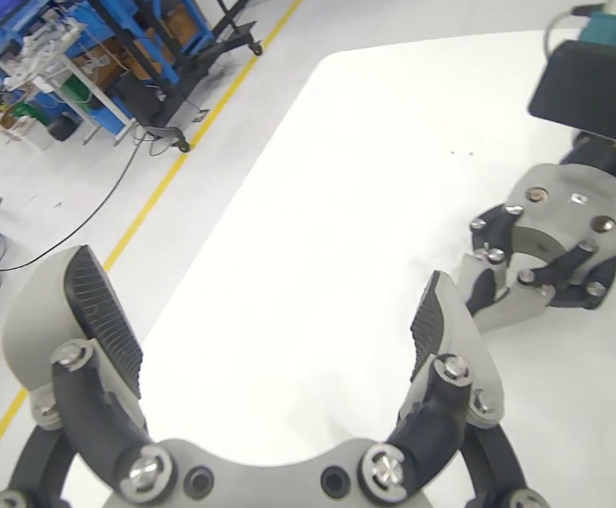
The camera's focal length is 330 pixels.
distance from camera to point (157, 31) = 198 centimeters
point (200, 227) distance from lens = 154 centimeters
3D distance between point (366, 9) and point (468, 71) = 196 centimeters
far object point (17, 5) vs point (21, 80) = Point (21, 80)
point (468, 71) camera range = 43 centimeters
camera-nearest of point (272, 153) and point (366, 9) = Point (272, 153)
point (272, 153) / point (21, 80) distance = 283 centimeters
